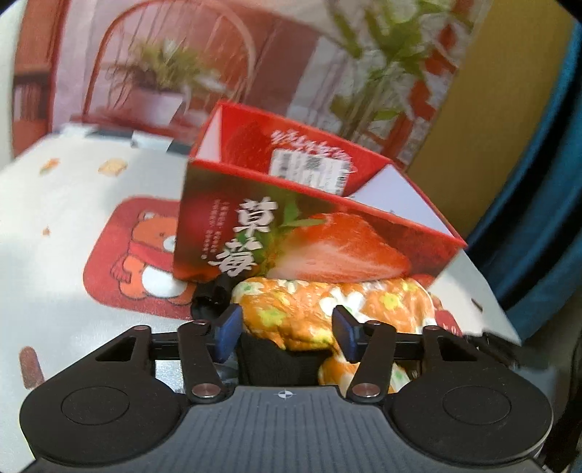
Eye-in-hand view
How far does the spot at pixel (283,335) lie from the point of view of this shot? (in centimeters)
17.9
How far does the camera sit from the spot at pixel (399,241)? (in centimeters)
24.2
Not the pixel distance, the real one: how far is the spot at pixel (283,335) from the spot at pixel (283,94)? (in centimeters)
56.4
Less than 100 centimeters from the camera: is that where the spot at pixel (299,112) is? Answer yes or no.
Yes
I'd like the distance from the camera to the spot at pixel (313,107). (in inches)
23.4
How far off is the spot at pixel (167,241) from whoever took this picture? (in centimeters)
27.8
